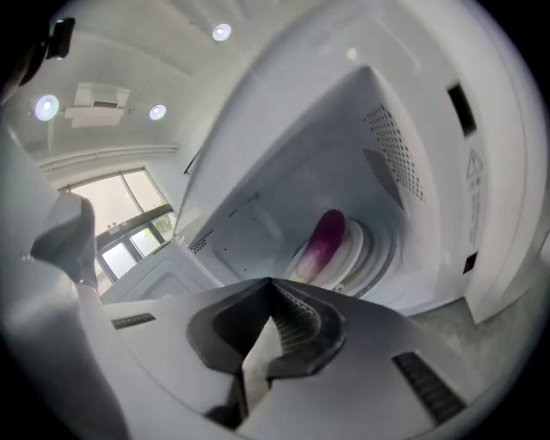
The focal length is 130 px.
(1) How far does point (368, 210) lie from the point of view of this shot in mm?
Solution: 234
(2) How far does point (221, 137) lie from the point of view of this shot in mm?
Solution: 67
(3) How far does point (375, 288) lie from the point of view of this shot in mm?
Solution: 118
